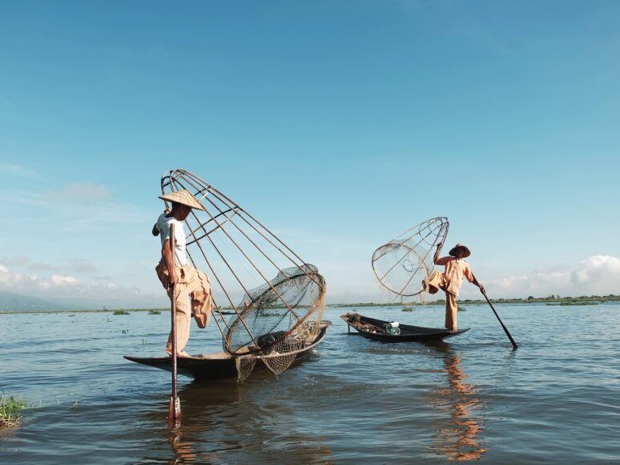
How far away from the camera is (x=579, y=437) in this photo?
502cm

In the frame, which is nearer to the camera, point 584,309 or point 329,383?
point 329,383

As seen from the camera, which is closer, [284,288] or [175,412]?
[175,412]

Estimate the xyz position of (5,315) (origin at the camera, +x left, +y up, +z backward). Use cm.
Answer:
(3824, -1053, -5577)

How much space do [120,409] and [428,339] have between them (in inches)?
389

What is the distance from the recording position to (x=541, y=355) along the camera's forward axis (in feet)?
37.1

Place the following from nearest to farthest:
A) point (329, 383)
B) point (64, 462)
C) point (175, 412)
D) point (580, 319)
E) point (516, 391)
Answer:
point (64, 462)
point (175, 412)
point (516, 391)
point (329, 383)
point (580, 319)

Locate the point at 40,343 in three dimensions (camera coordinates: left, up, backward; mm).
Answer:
(10764, -4453, -17808)

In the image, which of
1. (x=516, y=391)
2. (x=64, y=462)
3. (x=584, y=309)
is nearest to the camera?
(x=64, y=462)

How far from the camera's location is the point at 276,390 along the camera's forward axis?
815 cm

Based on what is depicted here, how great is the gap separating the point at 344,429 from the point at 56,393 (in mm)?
5539

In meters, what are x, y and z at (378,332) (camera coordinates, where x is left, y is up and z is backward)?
(-2.37, -3.53, -16.06)

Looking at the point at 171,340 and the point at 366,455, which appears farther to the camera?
the point at 171,340

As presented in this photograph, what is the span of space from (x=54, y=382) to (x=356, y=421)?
6677mm

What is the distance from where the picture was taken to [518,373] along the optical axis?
8905mm

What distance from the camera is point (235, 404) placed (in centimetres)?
699

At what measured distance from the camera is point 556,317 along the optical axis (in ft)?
89.0

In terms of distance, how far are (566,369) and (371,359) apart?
14.2ft

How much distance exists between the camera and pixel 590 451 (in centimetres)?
455

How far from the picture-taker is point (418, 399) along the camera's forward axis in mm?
6844

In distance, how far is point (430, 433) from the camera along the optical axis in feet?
16.9

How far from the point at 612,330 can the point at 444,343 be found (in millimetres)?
7953

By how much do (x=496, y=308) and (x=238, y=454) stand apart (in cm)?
4931
